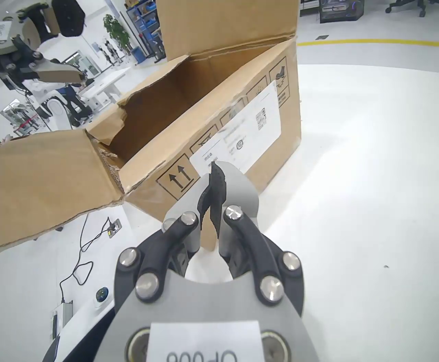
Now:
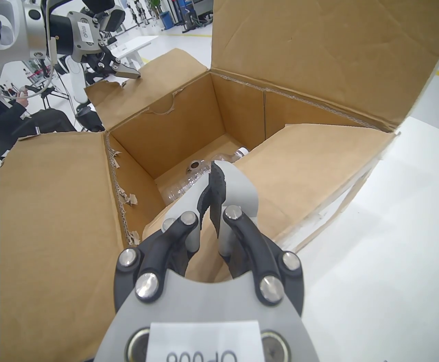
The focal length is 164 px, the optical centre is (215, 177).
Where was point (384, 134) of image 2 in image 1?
[286, 41]
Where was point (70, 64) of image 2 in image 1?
[52, 107]
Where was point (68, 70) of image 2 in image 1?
[51, 113]
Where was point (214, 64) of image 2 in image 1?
[169, 58]
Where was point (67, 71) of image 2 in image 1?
[50, 114]
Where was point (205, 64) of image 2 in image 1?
hidden
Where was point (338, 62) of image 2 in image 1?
[243, 9]
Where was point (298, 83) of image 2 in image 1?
[226, 40]
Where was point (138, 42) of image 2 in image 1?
[113, 76]
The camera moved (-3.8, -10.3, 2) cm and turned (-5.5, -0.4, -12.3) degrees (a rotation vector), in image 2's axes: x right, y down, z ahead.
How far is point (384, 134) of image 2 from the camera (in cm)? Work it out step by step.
In image 1: (286, 41)
Lens distortion: too large to triangulate
Estimated depth: about 13.2 cm
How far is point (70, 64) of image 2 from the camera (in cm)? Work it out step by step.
In image 1: (52, 107)
Lens distortion: too large to triangulate
Estimated depth: about 151.9 cm
